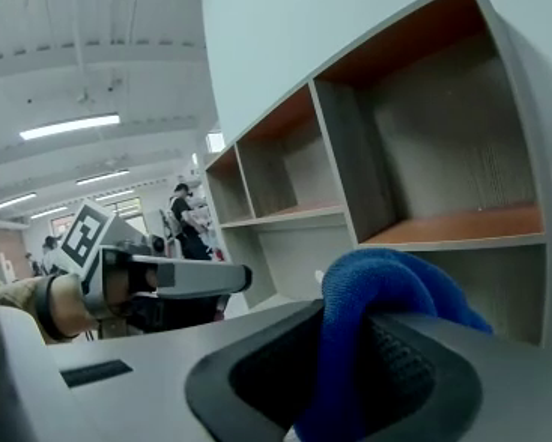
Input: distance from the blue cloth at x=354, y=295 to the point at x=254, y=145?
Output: 55.9 centimetres
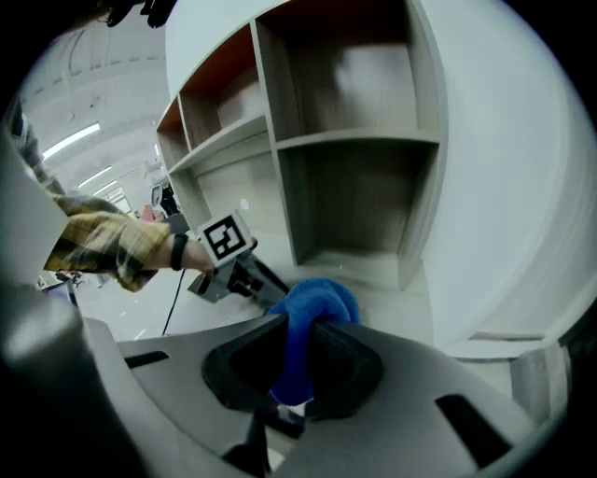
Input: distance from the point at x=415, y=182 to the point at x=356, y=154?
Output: 14.4 centimetres
